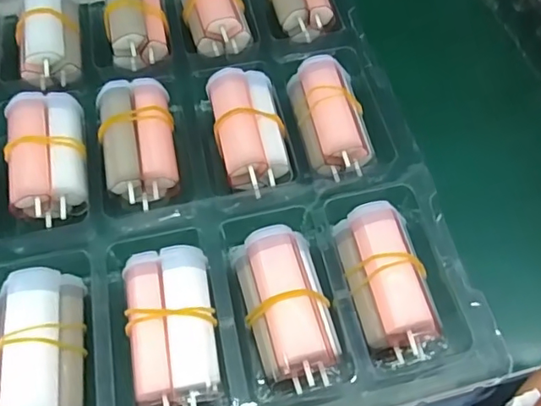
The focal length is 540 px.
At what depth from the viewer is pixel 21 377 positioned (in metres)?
0.220

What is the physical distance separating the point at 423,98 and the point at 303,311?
0.230 metres

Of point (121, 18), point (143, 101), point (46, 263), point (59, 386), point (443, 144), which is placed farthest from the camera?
point (443, 144)

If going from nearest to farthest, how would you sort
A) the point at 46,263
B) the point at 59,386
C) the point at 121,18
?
the point at 59,386 < the point at 46,263 < the point at 121,18

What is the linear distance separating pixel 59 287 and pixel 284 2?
0.210 m

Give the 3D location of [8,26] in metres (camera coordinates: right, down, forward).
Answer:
(-0.158, -0.107, 0.324)

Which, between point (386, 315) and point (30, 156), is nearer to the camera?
point (386, 315)

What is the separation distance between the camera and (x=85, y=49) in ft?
1.054

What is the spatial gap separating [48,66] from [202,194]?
128mm

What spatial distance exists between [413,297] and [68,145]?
0.186 metres

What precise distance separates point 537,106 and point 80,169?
27.6 cm

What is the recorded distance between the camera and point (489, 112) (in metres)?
0.361

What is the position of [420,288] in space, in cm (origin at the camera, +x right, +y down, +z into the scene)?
(6.6, 3.7, 23.3)

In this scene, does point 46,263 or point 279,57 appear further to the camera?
point 279,57

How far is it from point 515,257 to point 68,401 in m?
0.288

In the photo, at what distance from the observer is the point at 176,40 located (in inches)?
12.53

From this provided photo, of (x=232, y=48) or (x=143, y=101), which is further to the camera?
(x=232, y=48)

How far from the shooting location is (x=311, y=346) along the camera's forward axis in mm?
224

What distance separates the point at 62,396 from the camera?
225mm

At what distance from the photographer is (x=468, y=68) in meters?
0.370

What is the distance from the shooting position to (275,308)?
0.232 m

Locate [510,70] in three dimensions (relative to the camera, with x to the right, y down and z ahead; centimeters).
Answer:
(15.9, -8.8, 34.6)

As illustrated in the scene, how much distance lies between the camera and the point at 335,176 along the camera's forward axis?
284mm
